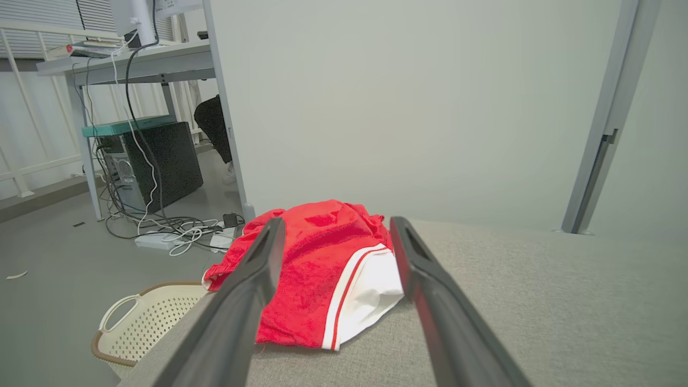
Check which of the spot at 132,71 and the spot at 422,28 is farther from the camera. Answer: the spot at 132,71
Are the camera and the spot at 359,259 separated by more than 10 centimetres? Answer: yes
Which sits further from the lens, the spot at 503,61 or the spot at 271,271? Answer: the spot at 503,61
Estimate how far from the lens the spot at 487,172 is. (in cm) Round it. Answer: approximately 68 centimetres
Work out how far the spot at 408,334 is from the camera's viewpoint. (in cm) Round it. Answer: approximately 26 centimetres
